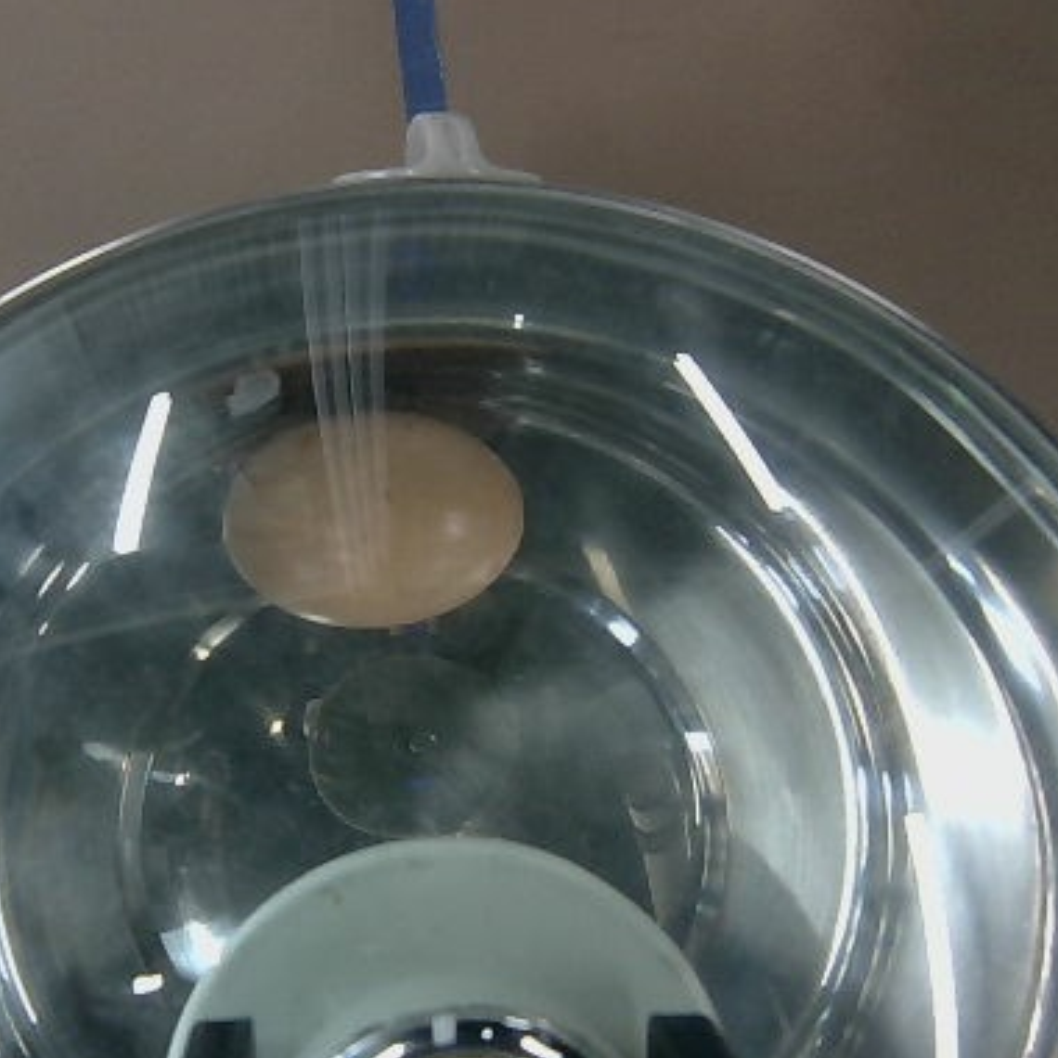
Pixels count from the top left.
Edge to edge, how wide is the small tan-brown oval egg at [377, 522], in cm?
5.9 centimetres.
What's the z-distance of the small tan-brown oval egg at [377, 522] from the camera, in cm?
24.6 centimetres.
